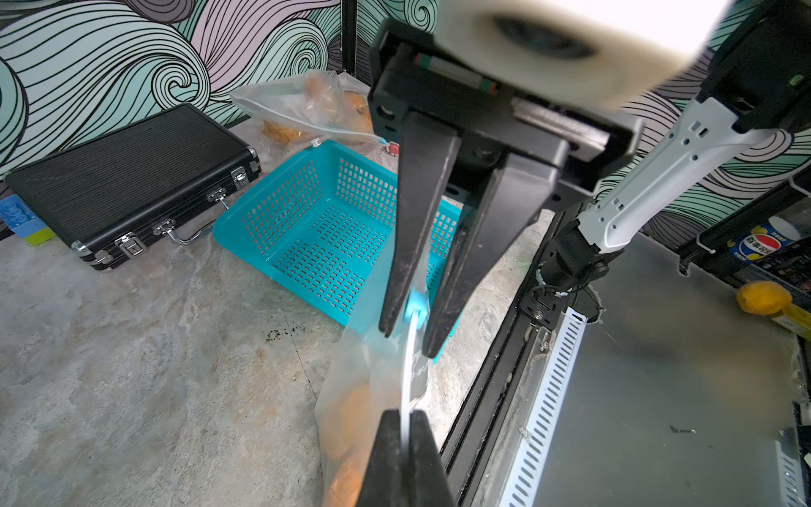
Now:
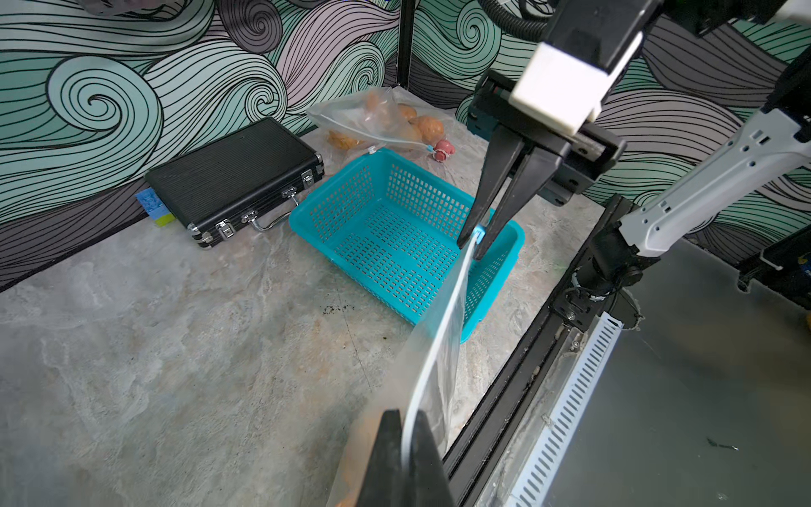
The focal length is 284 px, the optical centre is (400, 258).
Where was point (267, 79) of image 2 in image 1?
[180, 56]
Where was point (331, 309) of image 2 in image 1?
[276, 333]
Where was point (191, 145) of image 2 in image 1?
[76, 138]
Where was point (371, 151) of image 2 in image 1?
[315, 144]
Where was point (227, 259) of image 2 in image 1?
[135, 282]
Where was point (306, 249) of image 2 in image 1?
[242, 263]
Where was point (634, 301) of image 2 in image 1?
[595, 294]
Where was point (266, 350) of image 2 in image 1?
[193, 396]
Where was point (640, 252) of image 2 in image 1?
[601, 251]
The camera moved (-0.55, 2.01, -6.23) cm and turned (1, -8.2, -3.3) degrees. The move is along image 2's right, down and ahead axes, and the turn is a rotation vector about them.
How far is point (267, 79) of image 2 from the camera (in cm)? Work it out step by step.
Match in image 1: (180, 56)
Lens distortion: small, but non-square pixels can throw off triangulation
Depth ≈ 65.5 cm
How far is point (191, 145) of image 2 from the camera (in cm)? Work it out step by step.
Match in image 1: (76, 138)
Lens distortion: small
With the camera's turn undone = (76, 138) rotated by (-1, 8.2, 3.3) degrees = (165, 144)
Disparity in x = 165 − 191 = -26 px
Pixels from centre = 165 − 400 = -235 px
Depth = (focal length × move right − pixels from centre × move ahead) ÷ disparity = (284 × (-0.55) − (-235) × (-6.23)) ÷ (-26) = (-156.2 − 1464.05) ÷ (-26) = -1620.25 ÷ (-26) = 62.3 cm
